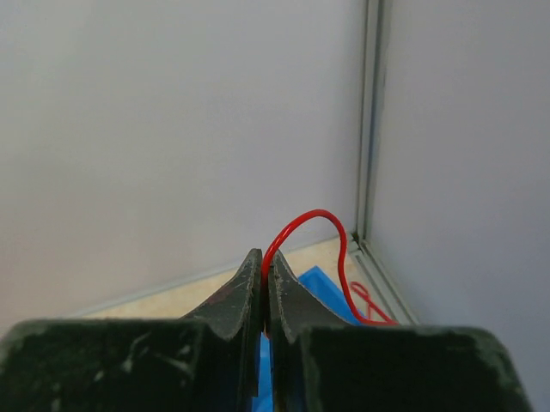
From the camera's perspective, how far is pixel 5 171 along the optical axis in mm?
515

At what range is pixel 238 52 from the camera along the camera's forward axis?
49.5 centimetres

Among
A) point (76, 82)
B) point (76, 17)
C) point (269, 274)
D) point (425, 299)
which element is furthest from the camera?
point (425, 299)

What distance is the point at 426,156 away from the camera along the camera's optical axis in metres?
0.508

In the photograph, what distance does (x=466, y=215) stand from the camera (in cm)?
45.5

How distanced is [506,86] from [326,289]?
40.7 centimetres

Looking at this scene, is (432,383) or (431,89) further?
(431,89)

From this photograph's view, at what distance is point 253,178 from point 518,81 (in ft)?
1.426

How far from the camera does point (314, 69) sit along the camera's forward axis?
543mm

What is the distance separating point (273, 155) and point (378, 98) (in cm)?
21.1

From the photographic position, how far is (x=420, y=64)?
46.3 centimetres

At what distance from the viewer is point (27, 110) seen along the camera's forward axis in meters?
0.469

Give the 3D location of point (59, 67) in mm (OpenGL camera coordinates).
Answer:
(-288, 190, -445)

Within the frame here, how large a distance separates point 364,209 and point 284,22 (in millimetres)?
444

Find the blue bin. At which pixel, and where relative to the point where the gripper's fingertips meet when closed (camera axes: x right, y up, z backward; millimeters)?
(320, 286), offset (88, -124, -478)

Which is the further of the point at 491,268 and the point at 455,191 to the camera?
the point at 455,191

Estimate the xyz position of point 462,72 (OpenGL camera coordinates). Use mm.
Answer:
(224, 162, -396)

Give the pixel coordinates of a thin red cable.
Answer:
(318, 213)

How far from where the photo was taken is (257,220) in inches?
28.72
